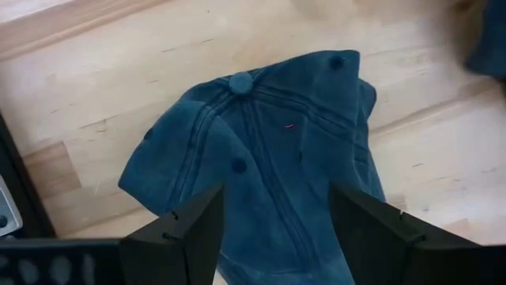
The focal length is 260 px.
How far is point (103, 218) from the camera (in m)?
0.228
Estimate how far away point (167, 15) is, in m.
0.218
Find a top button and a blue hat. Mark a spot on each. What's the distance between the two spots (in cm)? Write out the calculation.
Top button: pixel (241, 79), depth ≈ 19.1 cm
Blue hat: pixel (262, 131), depth ≈ 19.2 cm
Difference in the image plane ≈ 4.1 cm
Depth difference = 19.2 − 19.1 = 0.1 cm
Straight-line distance = √(difference in the image plane² + depth difference²) = √(4.1² + 0.1²) = 4.1 cm
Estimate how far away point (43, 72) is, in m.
0.213
